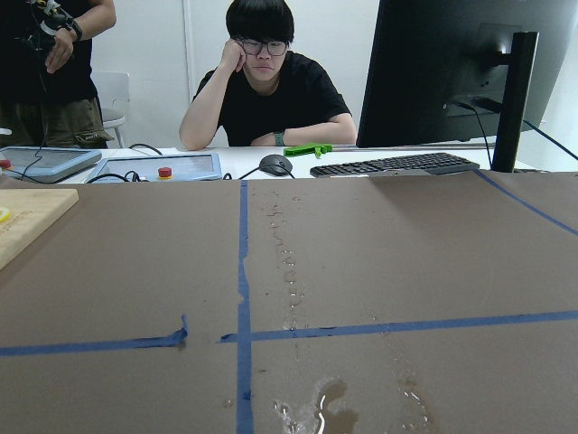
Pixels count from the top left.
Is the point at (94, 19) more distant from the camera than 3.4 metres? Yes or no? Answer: No
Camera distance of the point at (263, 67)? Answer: From the lens, the point at (263, 67) is about 1.20 metres away.
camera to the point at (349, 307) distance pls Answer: The z-distance from the camera to the point at (349, 307) is 0.36 metres.
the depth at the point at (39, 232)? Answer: In camera coordinates, the point at (39, 232) has a depth of 0.48 metres.
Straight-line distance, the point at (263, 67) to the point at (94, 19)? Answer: The point at (263, 67) and the point at (94, 19) sit about 0.75 metres from each other.
